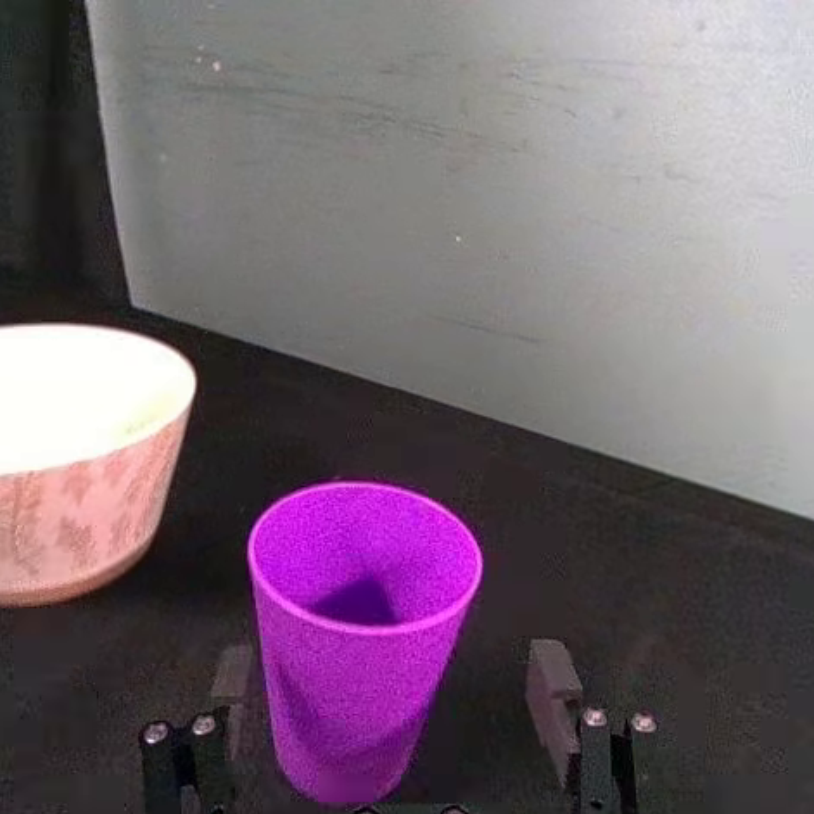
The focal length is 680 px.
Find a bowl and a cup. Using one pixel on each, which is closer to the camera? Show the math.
Bowl: pixel (12, 448), depth ≈ 32.8 cm
Cup: pixel (367, 571), depth ≈ 22.8 cm
Depths: 22.8 < 32.8
Closer: cup
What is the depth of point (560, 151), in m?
0.64
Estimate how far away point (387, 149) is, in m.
0.72
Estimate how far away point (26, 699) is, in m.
0.24
